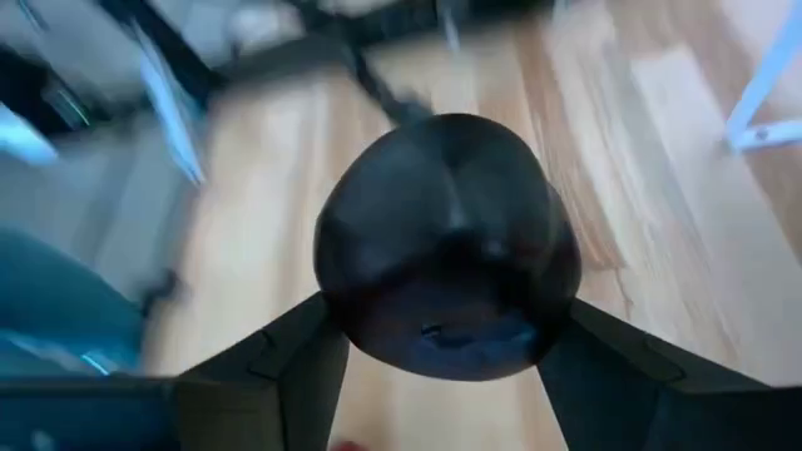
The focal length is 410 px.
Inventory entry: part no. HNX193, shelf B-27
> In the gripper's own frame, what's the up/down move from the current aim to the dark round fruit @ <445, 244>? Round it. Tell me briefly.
3 cm up in the tool frame.
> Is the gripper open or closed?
The gripper's fingers are apart, with a dark rounded object between them.
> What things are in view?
In view are a dark rounded object, two black gripper fingers, a wood-grain surface, a blurry teal object, dark blurry equipment and a pale bracket-like piece.
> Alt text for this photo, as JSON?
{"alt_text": "A dark, shiny, rounded object between two black gripper fingers above a wooden surface"}
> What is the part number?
The part number is HNX193.
